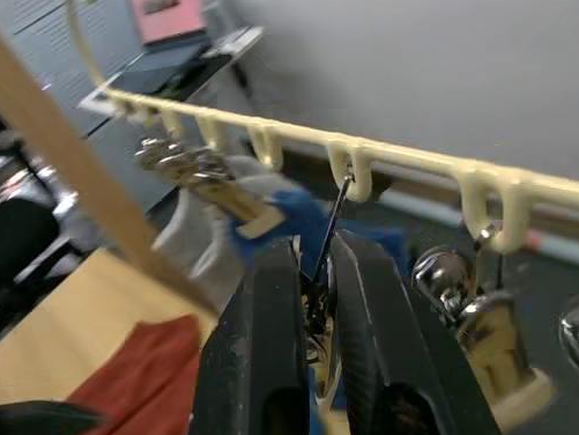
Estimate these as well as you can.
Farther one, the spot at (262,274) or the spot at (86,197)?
spot at (86,197)
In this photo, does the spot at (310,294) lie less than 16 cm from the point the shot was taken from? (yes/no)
yes
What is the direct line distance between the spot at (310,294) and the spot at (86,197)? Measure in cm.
44.5
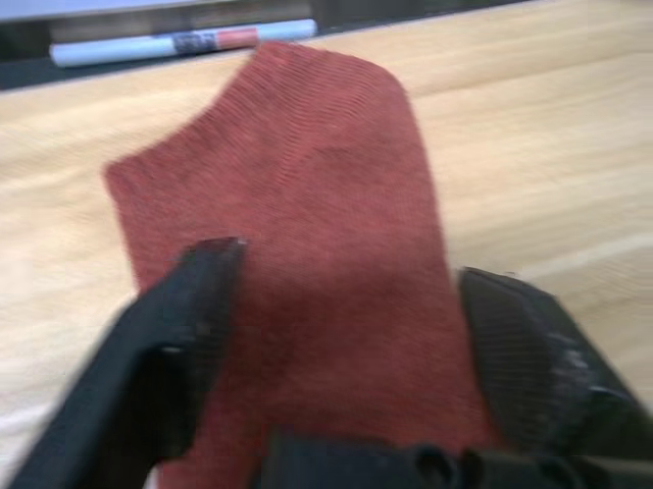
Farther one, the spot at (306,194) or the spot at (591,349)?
spot at (306,194)
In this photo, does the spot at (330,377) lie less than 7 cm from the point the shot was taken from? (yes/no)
no
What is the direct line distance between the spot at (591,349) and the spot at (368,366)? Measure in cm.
4.6
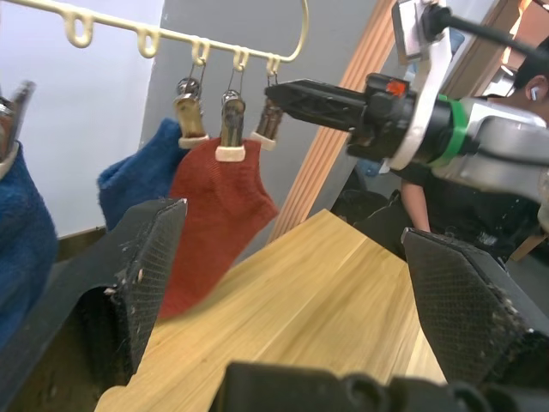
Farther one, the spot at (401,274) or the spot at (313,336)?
spot at (401,274)
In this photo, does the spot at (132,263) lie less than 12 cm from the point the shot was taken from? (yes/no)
yes
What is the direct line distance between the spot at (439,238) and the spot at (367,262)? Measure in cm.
45.9
